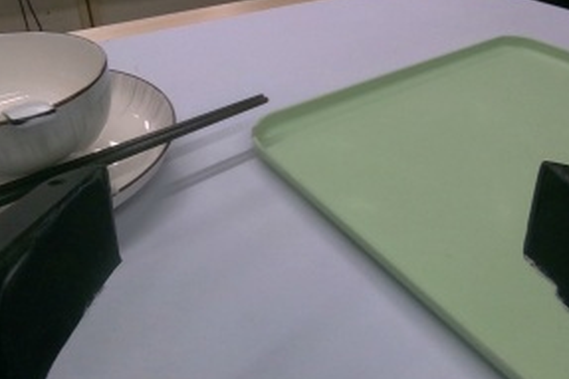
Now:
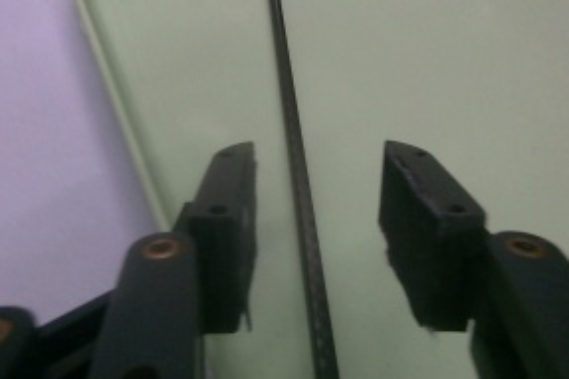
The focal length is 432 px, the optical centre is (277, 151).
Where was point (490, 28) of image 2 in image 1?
[490, 118]
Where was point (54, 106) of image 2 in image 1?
[278, 213]
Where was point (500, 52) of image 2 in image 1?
[502, 129]
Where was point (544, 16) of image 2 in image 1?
[520, 102]
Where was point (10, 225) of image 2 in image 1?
[291, 270]
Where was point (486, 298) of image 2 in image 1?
on the gripper
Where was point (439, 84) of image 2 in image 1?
[474, 155]
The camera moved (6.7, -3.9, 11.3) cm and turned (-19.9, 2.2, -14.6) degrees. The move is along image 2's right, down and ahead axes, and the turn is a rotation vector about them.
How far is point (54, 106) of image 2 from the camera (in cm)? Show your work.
Match in image 1: (278, 213)
Lens distortion: small
With the camera's turn undone = (278, 213) rotated by (19.9, -2.2, 14.6) degrees = (265, 59)
Shift in x = 265 - 54 = 211 px
Pixels from centre = 265 - 277 = -12 px
Depth = (focal length × move right - pixels from centre × move ahead) / shift = (432 × 6.7 - (-12) × 11.3) / 211 = (2894.4 - (-135.6)) / 211 = 3030 / 211 = 14.4 cm
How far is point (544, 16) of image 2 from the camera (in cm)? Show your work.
Match in image 1: (520, 102)
Lens distortion: small
With the camera's turn undone = (520, 102) rotated by (19.9, -2.2, 14.6) degrees = (541, 10)
Shift in y = 10 - 16 = -6 px, too small to triangulate
Depth by eye ≈ 24.8 cm
